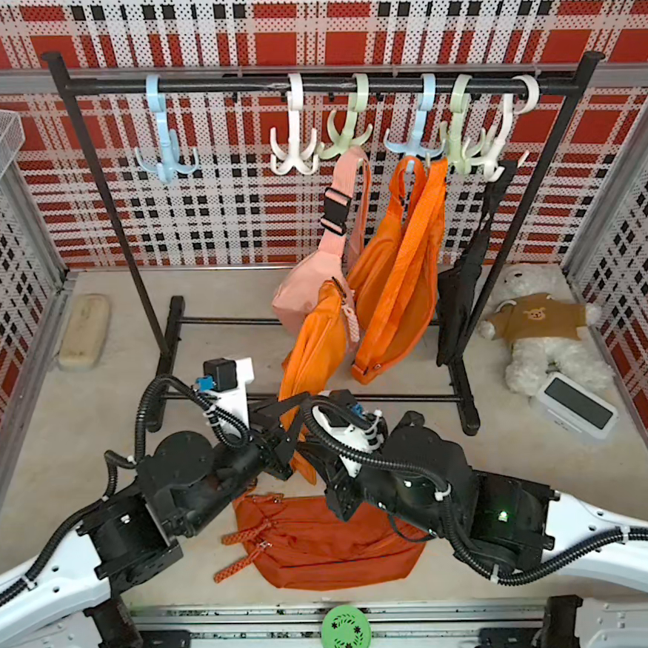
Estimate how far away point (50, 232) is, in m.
1.19
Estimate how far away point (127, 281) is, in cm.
89.9
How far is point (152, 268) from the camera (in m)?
1.28
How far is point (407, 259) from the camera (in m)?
0.81
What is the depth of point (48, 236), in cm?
119.3
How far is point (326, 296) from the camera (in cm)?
69.5
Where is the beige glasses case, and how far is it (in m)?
(87, 327), 1.089 m
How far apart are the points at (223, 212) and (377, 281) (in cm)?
45.3
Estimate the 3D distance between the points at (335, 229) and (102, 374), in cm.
58.1
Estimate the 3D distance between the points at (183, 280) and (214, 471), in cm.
83.8
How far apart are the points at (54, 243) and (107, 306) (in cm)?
21.3
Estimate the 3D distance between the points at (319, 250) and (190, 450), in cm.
41.0
